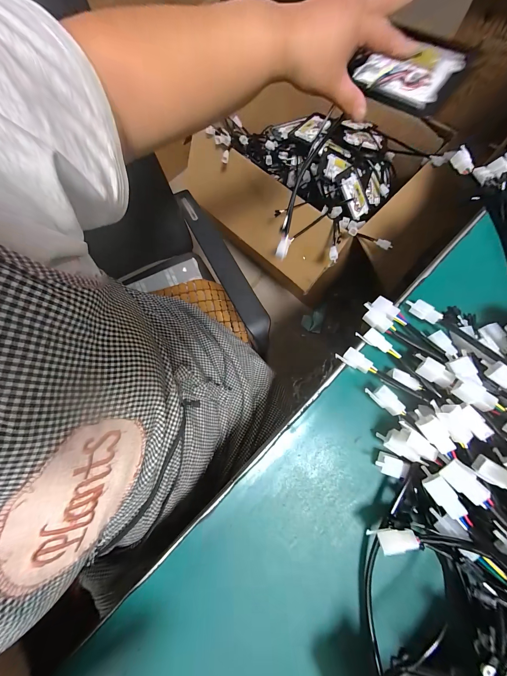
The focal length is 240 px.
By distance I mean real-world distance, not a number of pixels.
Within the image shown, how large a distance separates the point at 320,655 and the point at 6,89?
1.550 feet

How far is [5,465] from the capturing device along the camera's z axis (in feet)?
0.444

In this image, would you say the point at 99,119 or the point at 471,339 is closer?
the point at 99,119

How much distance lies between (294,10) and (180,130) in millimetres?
155

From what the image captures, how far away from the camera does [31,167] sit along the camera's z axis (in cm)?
13.9

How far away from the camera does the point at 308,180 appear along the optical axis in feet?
2.371

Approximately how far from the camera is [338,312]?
1.105 meters

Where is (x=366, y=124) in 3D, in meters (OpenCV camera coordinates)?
(0.367, -0.693, 0.779)

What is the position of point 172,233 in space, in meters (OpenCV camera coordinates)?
(-0.203, -0.266, 0.612)

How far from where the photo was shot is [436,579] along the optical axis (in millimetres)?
229

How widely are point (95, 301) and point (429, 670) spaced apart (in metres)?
0.409

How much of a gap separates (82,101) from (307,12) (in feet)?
0.762

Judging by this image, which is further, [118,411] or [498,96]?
[498,96]

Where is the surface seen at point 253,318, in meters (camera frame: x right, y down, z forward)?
(0.001, -0.039, 0.467)

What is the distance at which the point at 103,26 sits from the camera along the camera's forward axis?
21.2 cm

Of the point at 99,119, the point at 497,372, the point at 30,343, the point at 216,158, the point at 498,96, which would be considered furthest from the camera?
the point at 498,96

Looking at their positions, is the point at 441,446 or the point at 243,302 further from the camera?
the point at 243,302

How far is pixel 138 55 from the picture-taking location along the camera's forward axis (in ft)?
0.757

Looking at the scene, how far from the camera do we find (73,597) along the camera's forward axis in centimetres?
37.7

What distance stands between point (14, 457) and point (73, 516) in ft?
0.264

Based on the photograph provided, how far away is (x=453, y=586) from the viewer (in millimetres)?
224

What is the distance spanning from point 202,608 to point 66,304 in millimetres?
297

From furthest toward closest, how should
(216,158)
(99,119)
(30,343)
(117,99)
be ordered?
(216,158) → (117,99) → (99,119) → (30,343)
